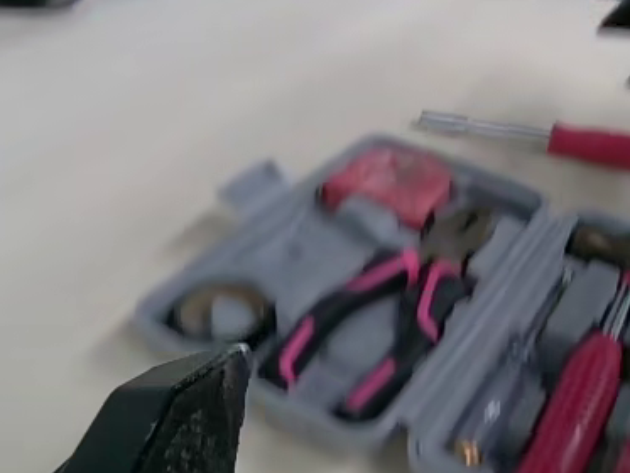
**Question:** Compared with the spot at pixel [581, 281], is the spot at pixel [436, 369] farther from the camera?
a) No
b) Yes
**Answer:** a

**Question:** Using depth, how far is the spot at pixel [436, 369] from the spot at pixel [608, 249]?
a) 0.208 m
b) 0.078 m
c) 0.127 m
**Answer:** c

**Question:** dist the spot at pixel [581, 281] to the spot at pixel [620, 416]?
a) 0.081 m
b) 0.146 m
**Answer:** a

**Question:** Distance, the spot at pixel [448, 218] to the spot at pixel [504, 274]?
a) 0.095 m
b) 0.052 m
c) 0.029 m
d) 0.173 m
**Answer:** b

**Question:** Camera-to-spot at pixel [328, 331] range?
a) 0.484 m
b) 0.272 m
**Answer:** b

**Question:** Given the spot at pixel [620, 416] and the spot at pixel [448, 218], return the one closer to the camera.
a) the spot at pixel [448, 218]
b) the spot at pixel [620, 416]
**Answer:** b

